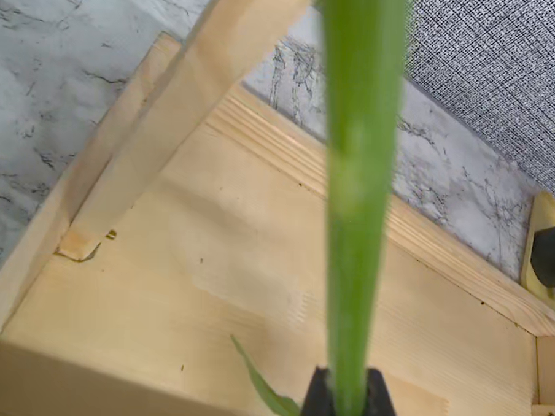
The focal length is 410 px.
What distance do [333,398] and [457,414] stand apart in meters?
0.399

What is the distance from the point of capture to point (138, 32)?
0.332 metres

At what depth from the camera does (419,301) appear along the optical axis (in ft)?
1.376

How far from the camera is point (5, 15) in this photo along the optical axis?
28.7cm

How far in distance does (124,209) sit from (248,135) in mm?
157

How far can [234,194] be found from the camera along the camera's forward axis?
13.27 inches

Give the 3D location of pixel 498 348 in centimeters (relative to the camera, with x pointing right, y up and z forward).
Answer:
(25.8, -15.3, 46.7)

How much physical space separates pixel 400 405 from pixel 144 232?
0.263 meters

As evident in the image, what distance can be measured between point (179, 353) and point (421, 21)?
1.421 ft

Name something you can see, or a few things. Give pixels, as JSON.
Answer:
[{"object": "peach rose", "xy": [363, 34]}]

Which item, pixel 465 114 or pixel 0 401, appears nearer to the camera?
pixel 0 401

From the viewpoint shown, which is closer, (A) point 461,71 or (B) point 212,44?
(B) point 212,44

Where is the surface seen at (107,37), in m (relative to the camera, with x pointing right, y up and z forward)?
(-0.125, 0.121, 0.318)

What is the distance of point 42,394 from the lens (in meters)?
0.253

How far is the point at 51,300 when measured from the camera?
263mm

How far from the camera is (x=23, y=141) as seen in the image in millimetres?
278

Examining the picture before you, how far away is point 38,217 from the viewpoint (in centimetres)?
22.9

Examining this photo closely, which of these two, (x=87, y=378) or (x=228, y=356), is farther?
(x=228, y=356)
